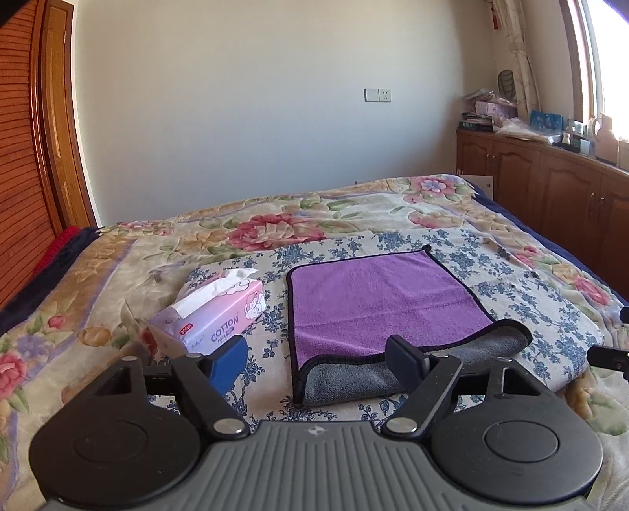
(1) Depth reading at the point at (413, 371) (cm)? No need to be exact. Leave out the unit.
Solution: 11
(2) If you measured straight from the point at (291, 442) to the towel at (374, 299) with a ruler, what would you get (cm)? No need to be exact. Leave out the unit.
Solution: 39
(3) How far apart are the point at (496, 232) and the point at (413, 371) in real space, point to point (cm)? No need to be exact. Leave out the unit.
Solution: 75
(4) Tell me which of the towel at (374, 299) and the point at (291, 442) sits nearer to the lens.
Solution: point at (291, 442)
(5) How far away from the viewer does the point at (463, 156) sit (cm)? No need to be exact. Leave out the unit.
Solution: 168
